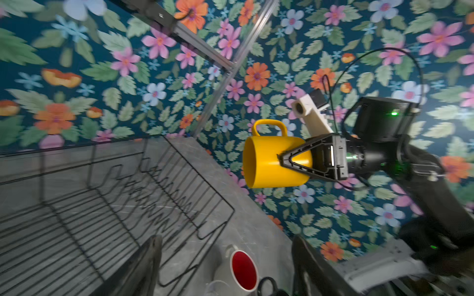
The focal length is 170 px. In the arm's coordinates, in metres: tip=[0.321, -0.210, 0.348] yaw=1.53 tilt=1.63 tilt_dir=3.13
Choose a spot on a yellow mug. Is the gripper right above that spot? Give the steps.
Yellow mug: pixel (266, 158)
Where the gripper would land: below the image
Gap right in the image ≈ 0.064 m
Gap up in the image ≈ 0.153 m
Image right, in the arm's axes = (cos(yaw), sin(yaw)) = (cos(1.53), sin(1.53)) = (0.041, 0.999)
Image up, in the arm's axes = (-sin(yaw), cos(yaw)) = (-0.999, 0.041)
Move = gap right × image right + gap up × image up = 0.064 × (0.041, 0.999) + 0.153 × (-0.999, 0.041) = (-0.150, 0.070) m
Target = tip + move = (0.321, -0.210) + (-0.150, 0.070) = (0.171, -0.140) m
Length of the move = √((-0.150)² + 0.070²) = 0.166 m
Lined up (within 0.02 m)? 0.166 ≥ 0.02, so no
